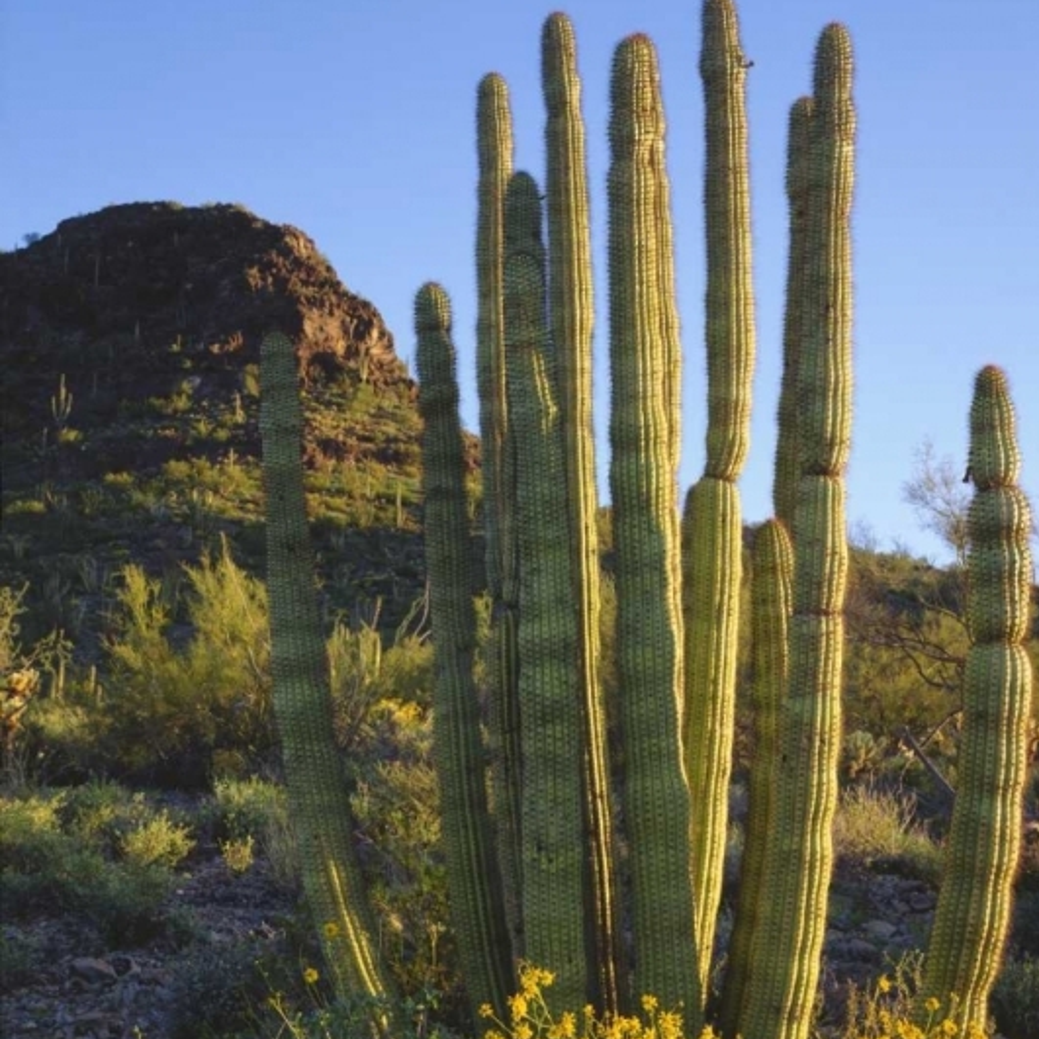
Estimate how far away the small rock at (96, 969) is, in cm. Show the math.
Edges: (70, 968), (115, 970)
True span ≈ 24.8 cm
Span in the image = sqrt((115 - 70)^2 + (970 - 968)^2) = 45 px
Focal length ≈ 1660 px
Depth = focal length * true span / span in the image = 1660 * 24.8 / 45 = 914.8 cm
